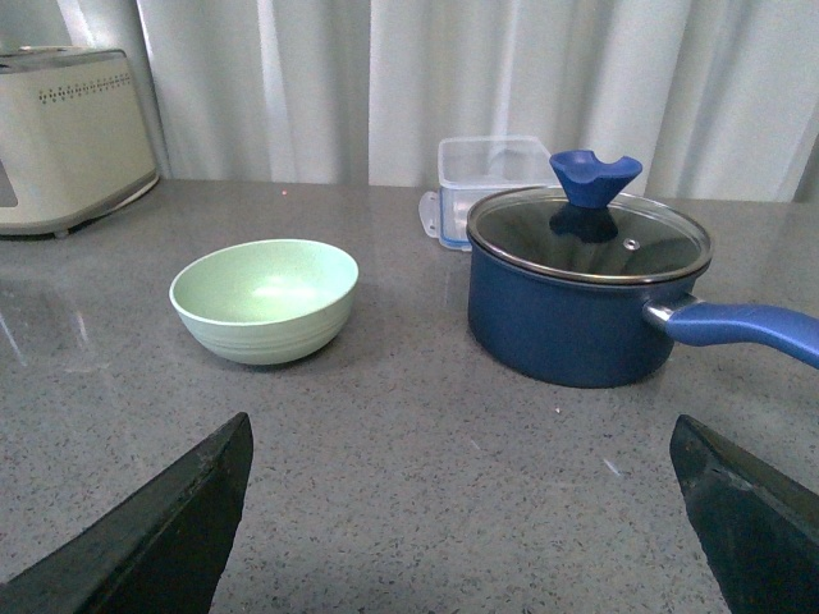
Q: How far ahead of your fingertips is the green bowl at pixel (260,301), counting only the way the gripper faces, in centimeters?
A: approximately 28.8 centimeters
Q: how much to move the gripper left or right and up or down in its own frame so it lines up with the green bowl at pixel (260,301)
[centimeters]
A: left 13.1 centimeters / down 13.0 centimeters
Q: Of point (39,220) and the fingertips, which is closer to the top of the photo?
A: point (39,220)
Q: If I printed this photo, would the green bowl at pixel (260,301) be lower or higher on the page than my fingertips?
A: higher
